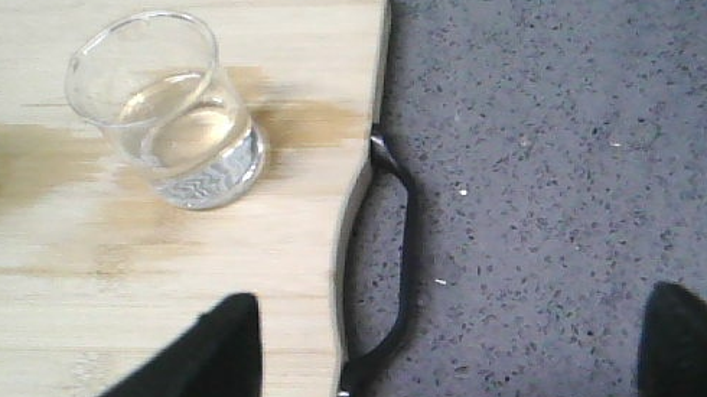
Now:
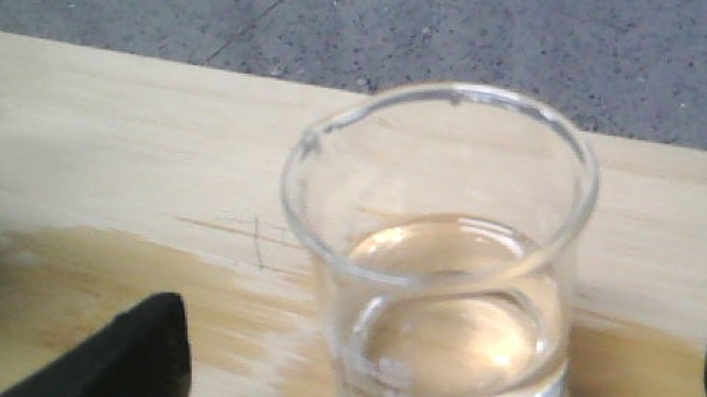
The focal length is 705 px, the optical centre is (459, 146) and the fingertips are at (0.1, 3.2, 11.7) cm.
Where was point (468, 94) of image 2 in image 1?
[142, 18]
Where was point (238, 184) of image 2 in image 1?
[54, 73]
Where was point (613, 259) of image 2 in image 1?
[294, 66]
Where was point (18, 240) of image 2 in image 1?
out of view
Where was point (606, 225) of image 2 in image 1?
[290, 46]
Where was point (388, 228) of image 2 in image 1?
[134, 96]
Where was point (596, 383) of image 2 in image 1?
[283, 136]
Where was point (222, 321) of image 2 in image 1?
[72, 157]
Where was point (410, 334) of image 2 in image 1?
[175, 140]
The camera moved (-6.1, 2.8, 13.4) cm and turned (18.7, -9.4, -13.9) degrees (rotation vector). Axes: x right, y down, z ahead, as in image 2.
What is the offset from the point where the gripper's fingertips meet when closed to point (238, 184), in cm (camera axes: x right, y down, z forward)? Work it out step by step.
Match in image 1: (54, 73)
Lens distortion: too large to triangulate
Estimated depth ~ 20.6 cm
Right of the camera = (x - centre x) * depth / focal length = (238 - 459) * 20.6 / 705 = -6.5 cm
Down from the camera = (y - centre y) * depth / focal length = (184 - 146) * 20.6 / 705 = 1.1 cm
Offset = (right, down, depth) - fingertips = (-6.5, 1.1, 20.6) - (0.1, 3.2, 11.7) = (-6.6, -2.1, 8.9) cm
Would closing now pinch that exact spot? no
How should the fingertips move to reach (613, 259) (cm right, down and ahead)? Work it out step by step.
Match in image 1: (294, 66)
Lens distortion: small
Corrected for the turn = (294, 66) rotated by (-18.7, 9.4, 13.9) degrees = (407, 273)
Parallax in x = 407 - 613 = -206 px
Pixels from centre = 407 - 459 = -52 px
Depth = (focal length * move right - pixels from centre * move ahead) / parallax = (705 * (-6.1) - (-52) * 13.4) / (-206) = (-4300.5 - (-696.8)) / (-206) = -3603.7 / (-206) = 17.5 cm
Right of the camera = (x - centre x) * depth / focal length = (613 - 459) * 17.5 / 705 = 3.8 cm
Down from the camera = (y - centre y) * depth / focal length = (259 - 146) * 17.5 / 705 = 2.8 cm
Offset = (right, down, depth) - fingertips = (3.8, 2.8, 17.5) - (0.1, 3.2, 11.7) = (3.7, -0.4, 5.8) cm
Would closing now pinch that exact spot? no
